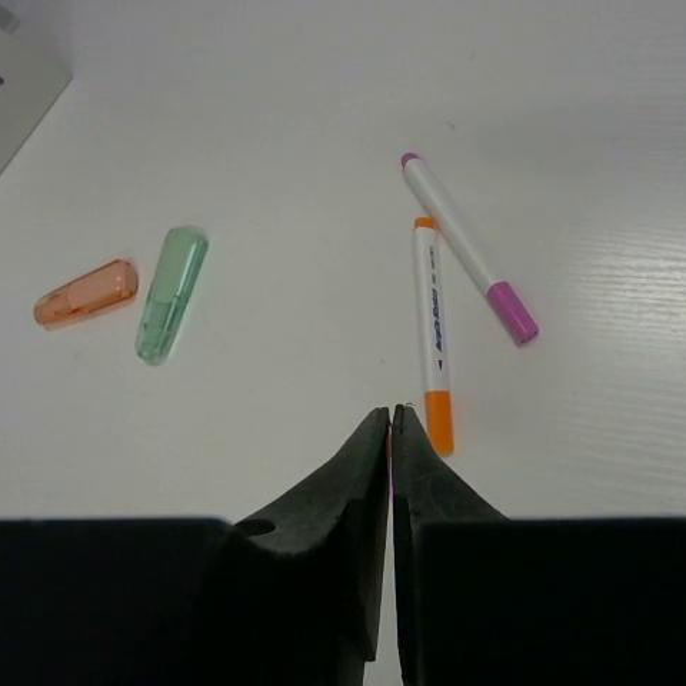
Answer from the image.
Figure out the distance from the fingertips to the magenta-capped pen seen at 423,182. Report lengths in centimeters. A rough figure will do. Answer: About 19 cm.
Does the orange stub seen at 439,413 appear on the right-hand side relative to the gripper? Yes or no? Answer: yes
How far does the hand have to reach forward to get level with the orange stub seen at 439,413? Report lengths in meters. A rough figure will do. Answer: 0.07 m along the approach axis.
